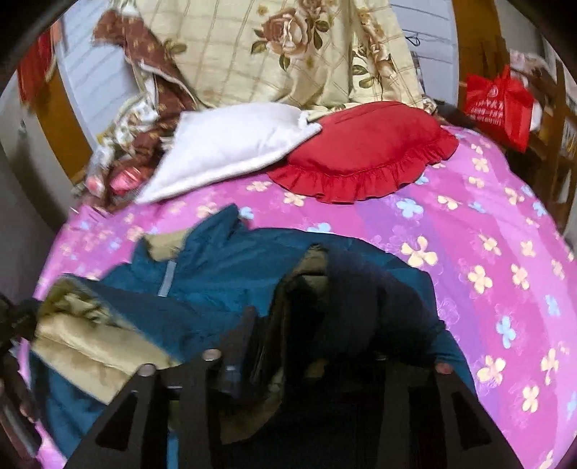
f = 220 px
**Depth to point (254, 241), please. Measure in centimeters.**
25.7 cm.

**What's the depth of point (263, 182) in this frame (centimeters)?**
40.2 cm.

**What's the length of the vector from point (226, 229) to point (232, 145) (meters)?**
0.234 m.

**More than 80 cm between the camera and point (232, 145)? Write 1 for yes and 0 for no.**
0

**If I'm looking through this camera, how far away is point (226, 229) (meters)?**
0.272 m.

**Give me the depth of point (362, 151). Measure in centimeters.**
31.8 cm.

